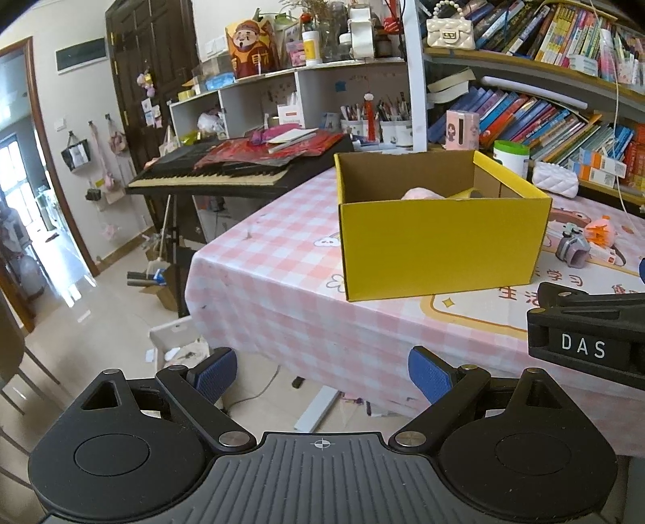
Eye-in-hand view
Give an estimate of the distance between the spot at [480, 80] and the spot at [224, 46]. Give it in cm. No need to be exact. 118 centimetres
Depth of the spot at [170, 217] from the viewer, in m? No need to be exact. 1.34 metres
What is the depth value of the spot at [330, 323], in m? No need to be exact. 0.37 metres
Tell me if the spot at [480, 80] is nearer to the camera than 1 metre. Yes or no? yes
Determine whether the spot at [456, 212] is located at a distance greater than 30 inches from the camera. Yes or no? no
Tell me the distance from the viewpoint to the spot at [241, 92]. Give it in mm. 1074 millimetres
